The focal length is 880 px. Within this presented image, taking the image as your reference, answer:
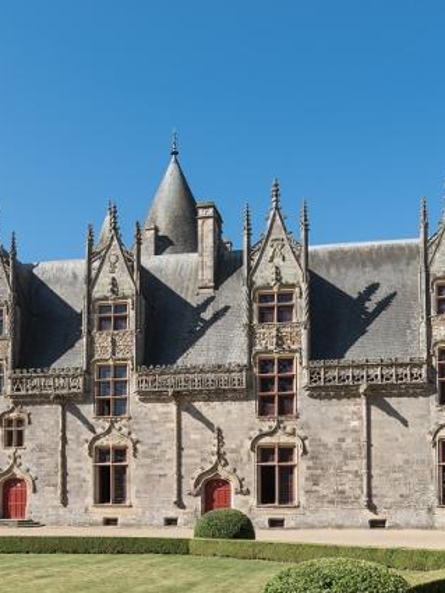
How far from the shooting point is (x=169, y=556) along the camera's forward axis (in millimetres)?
26538

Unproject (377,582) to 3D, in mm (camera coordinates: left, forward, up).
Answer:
(-1827, 10316, -3379)

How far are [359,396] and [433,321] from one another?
4279 mm

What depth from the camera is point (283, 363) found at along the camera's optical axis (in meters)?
37.1

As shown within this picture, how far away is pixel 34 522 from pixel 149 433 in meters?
6.28

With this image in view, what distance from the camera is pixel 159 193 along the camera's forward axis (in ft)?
170

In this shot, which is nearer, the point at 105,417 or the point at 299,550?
the point at 299,550

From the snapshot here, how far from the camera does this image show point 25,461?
38068 mm

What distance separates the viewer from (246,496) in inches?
1413

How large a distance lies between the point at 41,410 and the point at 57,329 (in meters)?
4.31

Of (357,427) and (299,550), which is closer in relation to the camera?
(299,550)

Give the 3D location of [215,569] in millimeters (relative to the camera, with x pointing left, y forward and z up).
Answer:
(181, 22640, -7125)

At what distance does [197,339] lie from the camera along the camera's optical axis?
38.8 metres

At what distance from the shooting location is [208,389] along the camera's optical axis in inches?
1449

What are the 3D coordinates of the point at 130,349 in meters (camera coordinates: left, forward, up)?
(4.01, 38.22, -2.32)

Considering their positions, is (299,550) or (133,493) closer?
(299,550)

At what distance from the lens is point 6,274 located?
40.1 m

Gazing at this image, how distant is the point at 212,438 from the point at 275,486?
10.7 feet

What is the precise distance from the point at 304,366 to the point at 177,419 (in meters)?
5.78

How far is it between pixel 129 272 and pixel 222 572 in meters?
19.3

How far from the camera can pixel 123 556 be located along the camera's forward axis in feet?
86.6
